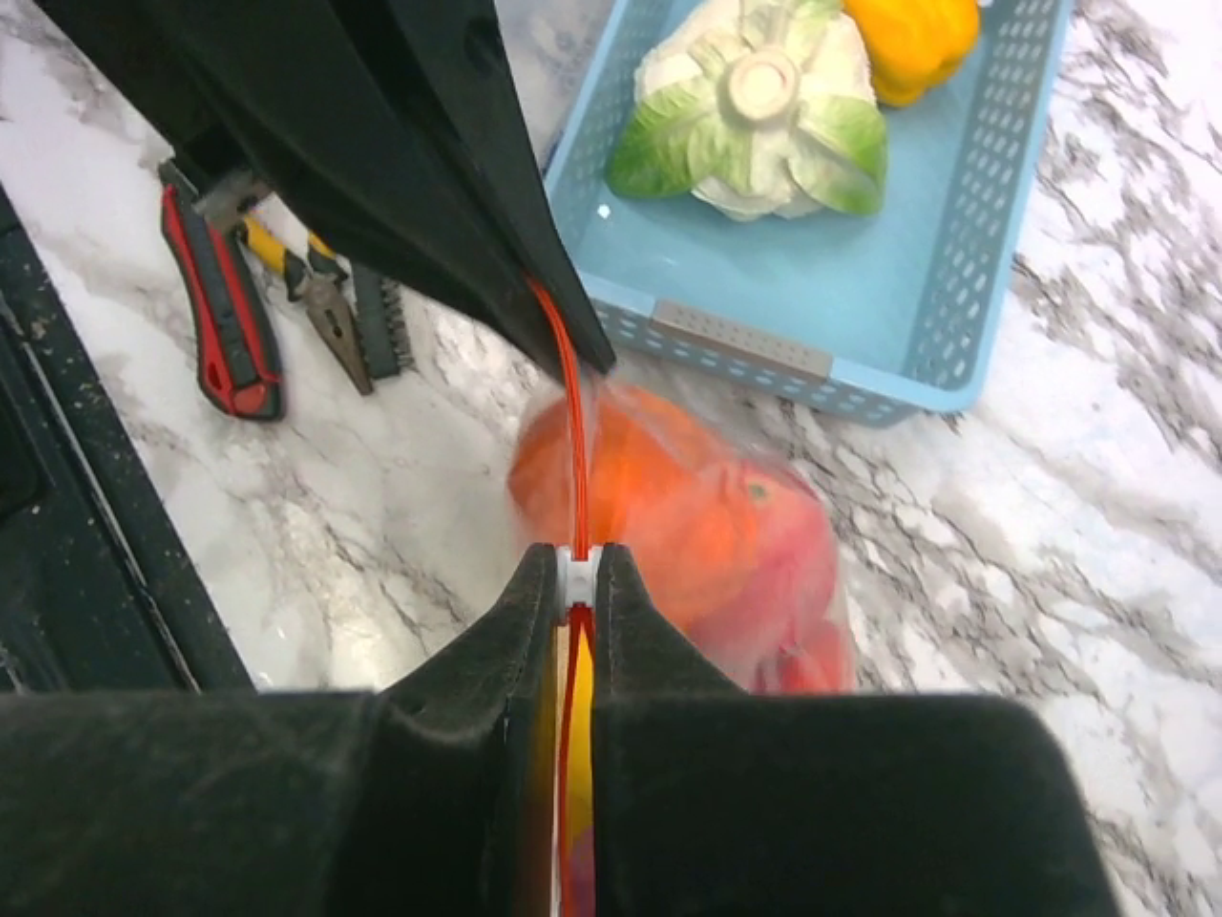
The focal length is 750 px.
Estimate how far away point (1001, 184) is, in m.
0.362
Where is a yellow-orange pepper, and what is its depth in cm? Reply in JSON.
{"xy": [919, 39], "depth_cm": 38.6}
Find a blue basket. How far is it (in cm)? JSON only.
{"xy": [863, 319], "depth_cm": 41.3}
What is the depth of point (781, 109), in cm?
34.5
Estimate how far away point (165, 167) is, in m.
0.405
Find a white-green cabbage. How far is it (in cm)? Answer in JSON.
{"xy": [757, 119], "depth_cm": 34.9}
